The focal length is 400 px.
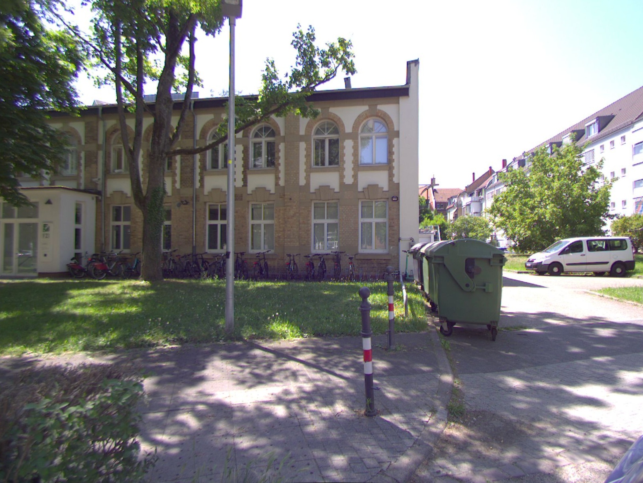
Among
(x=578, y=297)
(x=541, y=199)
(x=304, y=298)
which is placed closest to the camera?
(x=304, y=298)

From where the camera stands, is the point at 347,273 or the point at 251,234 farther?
the point at 251,234

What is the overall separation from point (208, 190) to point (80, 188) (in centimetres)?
654

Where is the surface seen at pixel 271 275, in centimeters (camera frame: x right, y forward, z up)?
(-220, 1754, -141)

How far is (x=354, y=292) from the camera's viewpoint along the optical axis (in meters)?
10.1

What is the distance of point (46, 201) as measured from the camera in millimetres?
17517

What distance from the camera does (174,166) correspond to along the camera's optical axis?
18628 millimetres

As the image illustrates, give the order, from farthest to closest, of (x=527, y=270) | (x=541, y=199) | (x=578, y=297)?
(x=541, y=199) > (x=527, y=270) > (x=578, y=297)

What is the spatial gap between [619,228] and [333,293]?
31597 millimetres

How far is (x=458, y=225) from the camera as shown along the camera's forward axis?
2962 inches

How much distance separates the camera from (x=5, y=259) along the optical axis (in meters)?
20.3

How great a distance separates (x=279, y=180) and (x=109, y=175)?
8.45 metres

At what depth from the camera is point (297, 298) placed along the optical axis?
8.79 meters

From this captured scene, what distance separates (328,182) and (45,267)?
12595mm

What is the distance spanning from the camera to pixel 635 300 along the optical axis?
30.2 ft

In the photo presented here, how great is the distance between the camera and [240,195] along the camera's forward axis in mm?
18003

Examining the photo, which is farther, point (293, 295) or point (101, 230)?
point (101, 230)

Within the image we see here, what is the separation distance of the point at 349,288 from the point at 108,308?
18.9 feet

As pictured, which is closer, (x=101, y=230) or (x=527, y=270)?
(x=101, y=230)

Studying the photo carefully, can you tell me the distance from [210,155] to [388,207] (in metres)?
8.71

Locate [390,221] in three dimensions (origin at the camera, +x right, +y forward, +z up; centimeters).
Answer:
(292, 1665, 78)

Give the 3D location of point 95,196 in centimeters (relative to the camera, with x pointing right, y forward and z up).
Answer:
(-1077, 1936, 206)

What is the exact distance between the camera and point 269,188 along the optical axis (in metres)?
17.8
